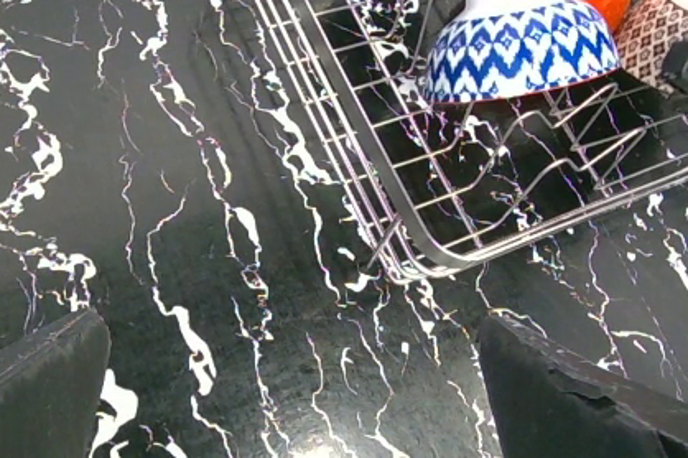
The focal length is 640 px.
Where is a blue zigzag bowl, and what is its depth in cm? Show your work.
Position in the image: (516, 42)
Edge pixels: (428, 56), (605, 21)
Apparent span = √((605 - 428)² + (56 - 21)²) = 180 px
True span ≈ 9.9 cm
Distance = focal length · true span / apparent span = 640 · 9.9 / 180 = 35.2 cm
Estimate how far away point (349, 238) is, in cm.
40.8
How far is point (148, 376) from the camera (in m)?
0.35
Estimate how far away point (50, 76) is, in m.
0.40
